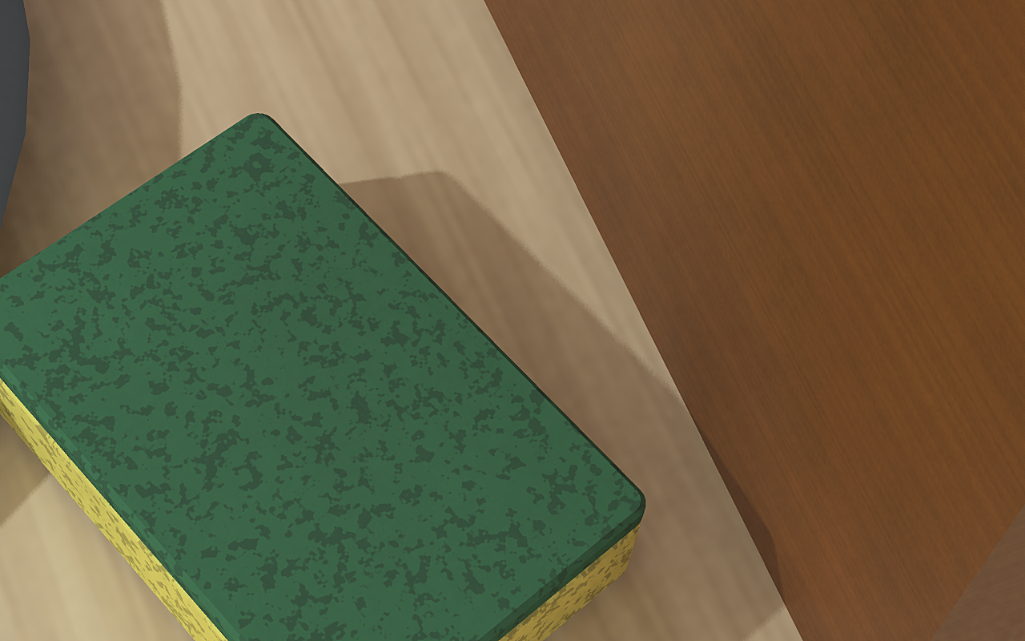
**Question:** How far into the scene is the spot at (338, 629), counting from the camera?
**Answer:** 32.6 centimeters.

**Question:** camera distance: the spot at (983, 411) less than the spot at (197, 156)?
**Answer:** Yes.

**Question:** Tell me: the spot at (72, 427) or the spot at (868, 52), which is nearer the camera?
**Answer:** The spot at (868, 52).

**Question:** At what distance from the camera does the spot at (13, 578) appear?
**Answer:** 35.6 centimeters.

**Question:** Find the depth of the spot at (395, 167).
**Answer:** 40.4 centimeters.

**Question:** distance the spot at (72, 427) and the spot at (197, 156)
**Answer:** 5.7 centimeters.

